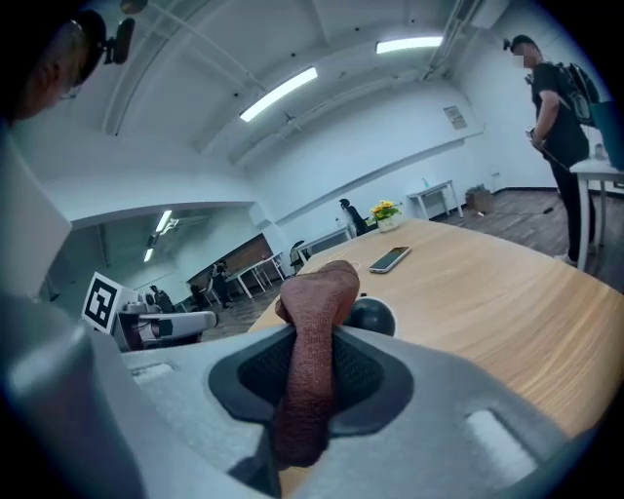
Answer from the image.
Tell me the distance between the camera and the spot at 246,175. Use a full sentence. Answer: The distance between the camera and the spot at 246,175 comes out to 3.25 m.
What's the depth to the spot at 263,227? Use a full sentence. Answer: The range from the camera to the spot at 263,227 is 3.58 m.
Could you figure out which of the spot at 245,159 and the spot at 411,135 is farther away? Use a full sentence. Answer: As for the spot at 245,159 and the spot at 411,135, the farther away is the spot at 245,159.
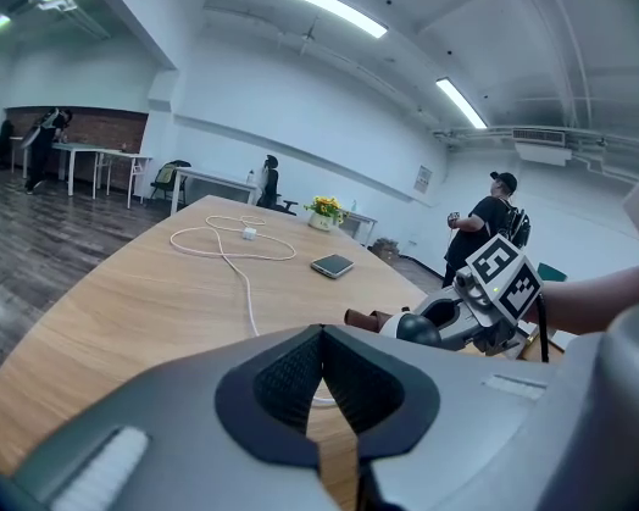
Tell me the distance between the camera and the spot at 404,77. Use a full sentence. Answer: The distance between the camera and the spot at 404,77 comes out to 2.11 m.
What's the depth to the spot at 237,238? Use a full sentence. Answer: The range from the camera to the spot at 237,238 is 0.50 m.
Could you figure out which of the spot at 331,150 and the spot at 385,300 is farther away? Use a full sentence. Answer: As for the spot at 331,150 and the spot at 385,300, the farther away is the spot at 331,150.
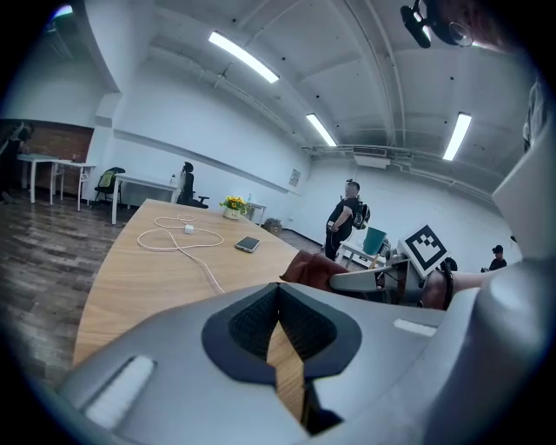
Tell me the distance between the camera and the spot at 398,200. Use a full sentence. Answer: The distance between the camera and the spot at 398,200 comes out to 2.79 m.
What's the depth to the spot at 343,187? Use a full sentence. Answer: The range from the camera to the spot at 343,187 is 3.90 m.
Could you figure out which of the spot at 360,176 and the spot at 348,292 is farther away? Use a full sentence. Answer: As for the spot at 360,176 and the spot at 348,292, the farther away is the spot at 360,176.
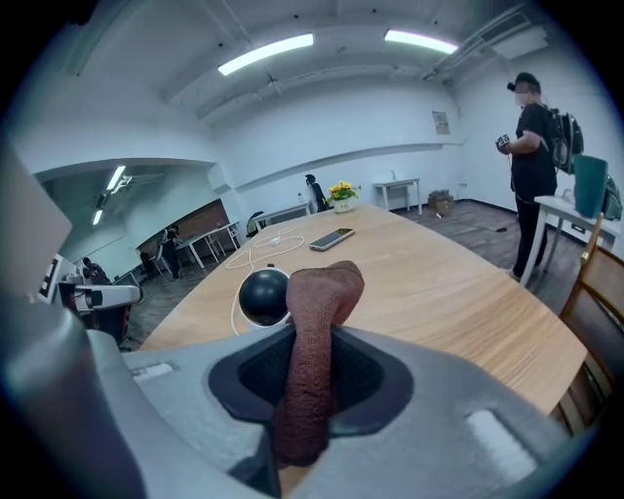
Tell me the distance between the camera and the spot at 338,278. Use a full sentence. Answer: The distance between the camera and the spot at 338,278 comes out to 0.11 m.
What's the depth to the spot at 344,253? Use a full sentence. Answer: The range from the camera to the spot at 344,253 is 0.38 m.
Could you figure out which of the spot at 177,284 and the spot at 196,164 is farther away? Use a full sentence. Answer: As for the spot at 177,284 and the spot at 196,164, the farther away is the spot at 177,284.
